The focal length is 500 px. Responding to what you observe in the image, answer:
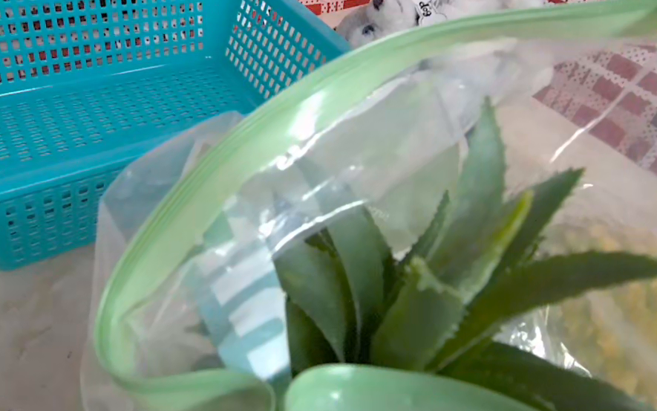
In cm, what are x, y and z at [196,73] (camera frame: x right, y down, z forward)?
(-15.0, -14.1, 54.6)

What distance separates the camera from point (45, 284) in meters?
0.34

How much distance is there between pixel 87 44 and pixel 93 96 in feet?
0.16

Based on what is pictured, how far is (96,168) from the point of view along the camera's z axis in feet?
0.91

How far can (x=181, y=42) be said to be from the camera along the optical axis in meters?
0.54

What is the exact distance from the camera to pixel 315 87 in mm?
116

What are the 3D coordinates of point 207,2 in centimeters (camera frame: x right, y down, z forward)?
(-13.6, -21.2, 53.4)

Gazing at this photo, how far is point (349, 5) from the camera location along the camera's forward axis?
0.81 m

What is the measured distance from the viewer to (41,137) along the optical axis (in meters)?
0.42

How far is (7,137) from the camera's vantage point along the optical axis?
0.41 m

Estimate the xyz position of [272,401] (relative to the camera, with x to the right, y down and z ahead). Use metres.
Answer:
(-0.011, 0.034, 0.094)

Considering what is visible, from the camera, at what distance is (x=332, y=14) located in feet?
2.63

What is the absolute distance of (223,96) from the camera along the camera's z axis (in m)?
0.53

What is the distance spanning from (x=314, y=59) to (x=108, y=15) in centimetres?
21.3
